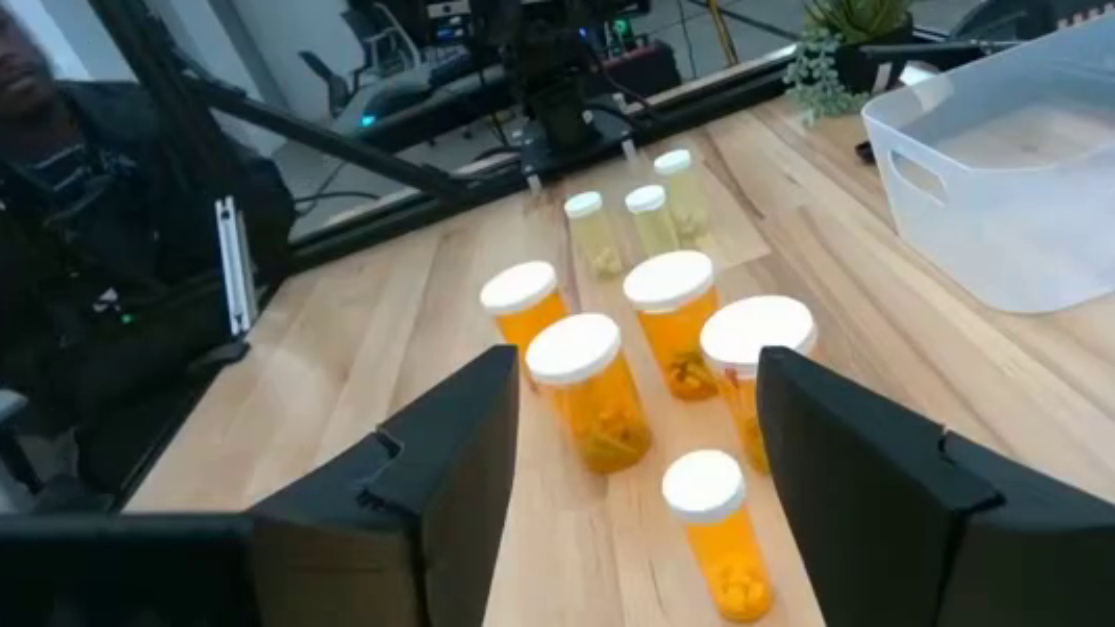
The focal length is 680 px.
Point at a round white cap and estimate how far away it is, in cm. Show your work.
Position in the image: (519, 286)
Opposite edges: (482, 306), (553, 270)
Apparent size = sqrt((553 - 482)**2 + (306 - 270)**2) = 80 px
Actual size ~ 4.5 cm
Depth = focal length * actual size / apparent size = 680 * 4.5 / 80 = 38.2 cm
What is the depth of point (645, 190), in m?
0.450
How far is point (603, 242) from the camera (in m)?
0.483
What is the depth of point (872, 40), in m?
0.591
